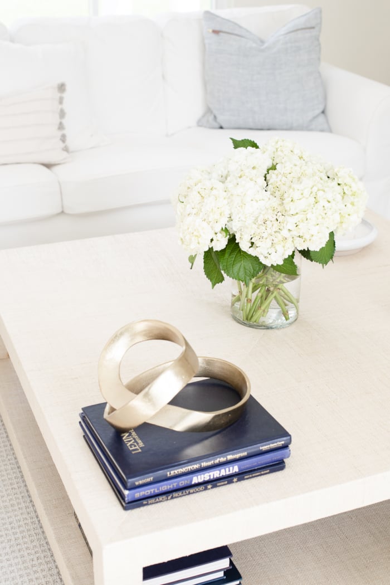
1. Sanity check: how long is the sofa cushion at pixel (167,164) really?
101 cm
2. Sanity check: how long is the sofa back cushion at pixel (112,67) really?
58 cm
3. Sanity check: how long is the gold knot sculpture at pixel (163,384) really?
29 cm
